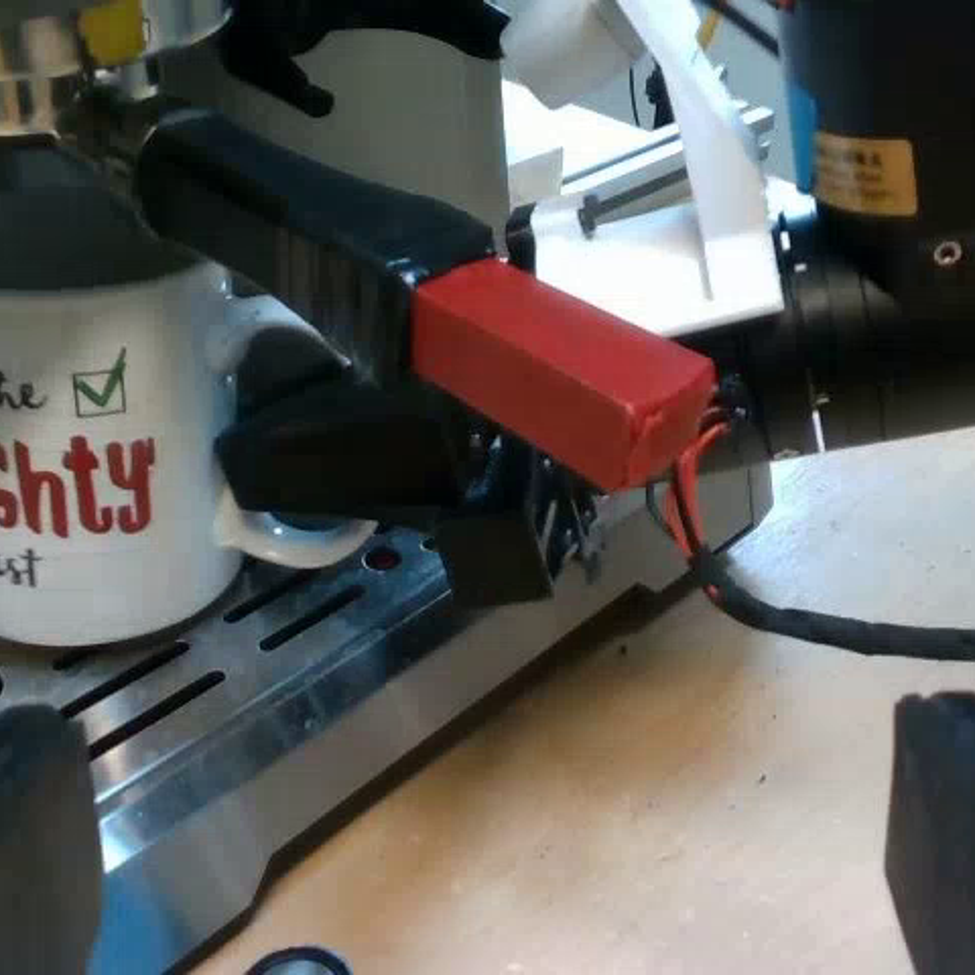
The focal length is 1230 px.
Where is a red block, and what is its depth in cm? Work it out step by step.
Position in the image: (563, 376)
Endpoints: (410, 309), (695, 442)
Size in the image = sqrt((695 - 410)^2 + (442 - 309)^2) = 315 px
True size ≈ 5.0 cm
Distance from the camera = focal length * true size / size in the image = 1230 * 5.0 / 315 = 19.5 cm
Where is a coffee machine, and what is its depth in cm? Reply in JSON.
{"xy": [391, 122], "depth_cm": 39.2}
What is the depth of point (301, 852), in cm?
34.0
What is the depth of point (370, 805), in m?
0.354
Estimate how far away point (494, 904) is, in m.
0.329
